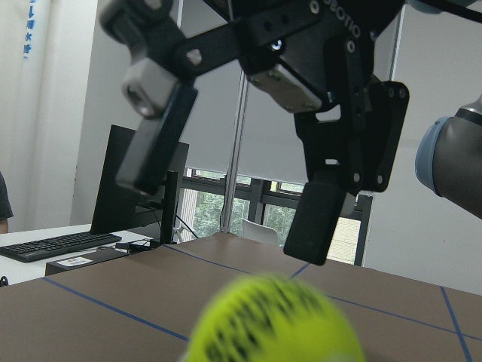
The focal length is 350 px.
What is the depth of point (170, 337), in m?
0.562
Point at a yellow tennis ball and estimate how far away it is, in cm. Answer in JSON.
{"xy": [268, 318], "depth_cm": 11.4}
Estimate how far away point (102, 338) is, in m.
0.528
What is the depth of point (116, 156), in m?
1.004
